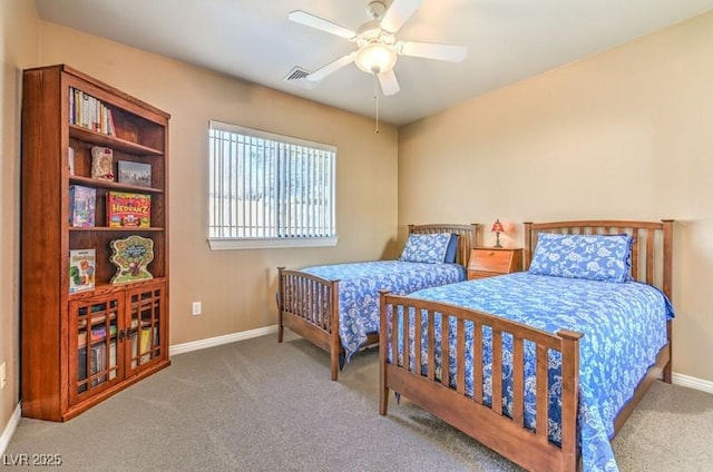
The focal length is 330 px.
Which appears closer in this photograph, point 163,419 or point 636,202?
point 163,419

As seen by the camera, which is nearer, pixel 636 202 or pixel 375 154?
pixel 636 202

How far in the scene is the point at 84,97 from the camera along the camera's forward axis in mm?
2189

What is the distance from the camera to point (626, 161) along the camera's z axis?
2.78m

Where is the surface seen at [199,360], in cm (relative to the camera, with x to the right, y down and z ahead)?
(-137, 108, 289)

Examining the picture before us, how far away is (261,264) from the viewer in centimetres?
358

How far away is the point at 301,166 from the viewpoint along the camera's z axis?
3895 millimetres

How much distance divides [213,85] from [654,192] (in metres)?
3.99

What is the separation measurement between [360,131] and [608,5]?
2.78 m

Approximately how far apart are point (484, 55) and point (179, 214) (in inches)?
121

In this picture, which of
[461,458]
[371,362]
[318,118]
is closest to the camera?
[461,458]

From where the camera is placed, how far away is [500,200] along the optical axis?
3.70m

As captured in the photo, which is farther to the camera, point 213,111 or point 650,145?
point 213,111

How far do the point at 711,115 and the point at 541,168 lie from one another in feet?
3.91

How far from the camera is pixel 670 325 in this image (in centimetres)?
253

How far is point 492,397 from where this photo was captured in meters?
1.47

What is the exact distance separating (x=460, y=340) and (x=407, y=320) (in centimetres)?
39

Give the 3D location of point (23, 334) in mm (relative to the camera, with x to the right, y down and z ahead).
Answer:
(-1987, 589, 1982)

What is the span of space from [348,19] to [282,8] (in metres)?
0.46

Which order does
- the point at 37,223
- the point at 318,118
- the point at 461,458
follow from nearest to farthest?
1. the point at 461,458
2. the point at 37,223
3. the point at 318,118

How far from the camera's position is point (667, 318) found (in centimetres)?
245

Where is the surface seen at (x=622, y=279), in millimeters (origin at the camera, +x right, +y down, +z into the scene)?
(1949, 323, 2434)

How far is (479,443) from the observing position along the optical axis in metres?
1.78
